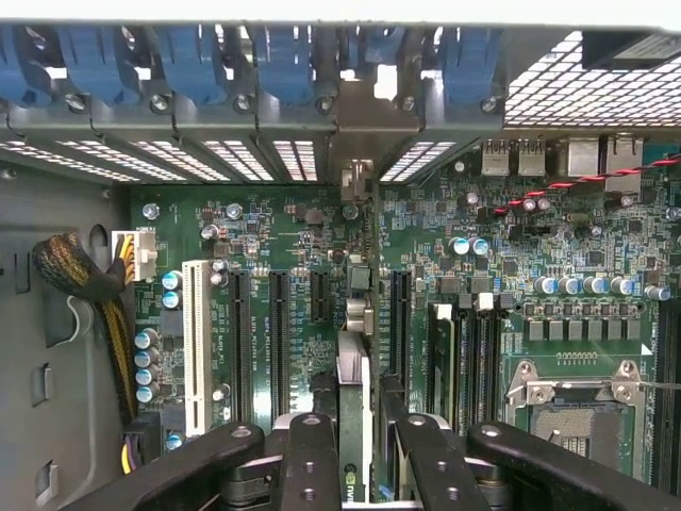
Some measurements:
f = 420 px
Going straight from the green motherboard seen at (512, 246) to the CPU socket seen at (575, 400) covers 0.090 m.
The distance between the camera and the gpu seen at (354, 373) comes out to 0.138 m.
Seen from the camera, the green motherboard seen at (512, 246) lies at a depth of 0.218 m.
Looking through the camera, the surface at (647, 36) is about 0.071 m away.
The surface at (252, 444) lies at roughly 0.094 m from the camera.
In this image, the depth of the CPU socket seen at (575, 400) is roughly 0.221 m.
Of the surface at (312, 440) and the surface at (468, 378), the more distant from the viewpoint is the surface at (468, 378).
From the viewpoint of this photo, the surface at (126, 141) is 0.117 m away.
